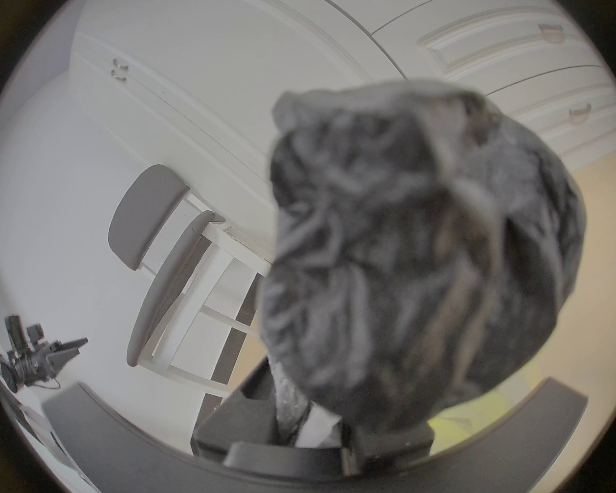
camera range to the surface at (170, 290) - 0.233 m
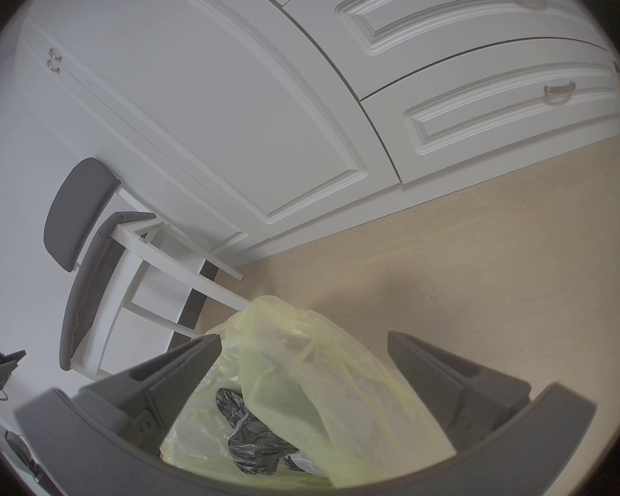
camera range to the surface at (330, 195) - 0.397 m
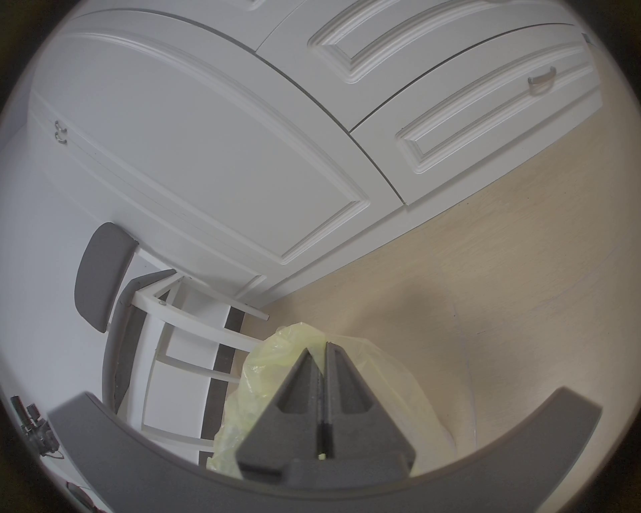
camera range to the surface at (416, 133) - 0.214 m
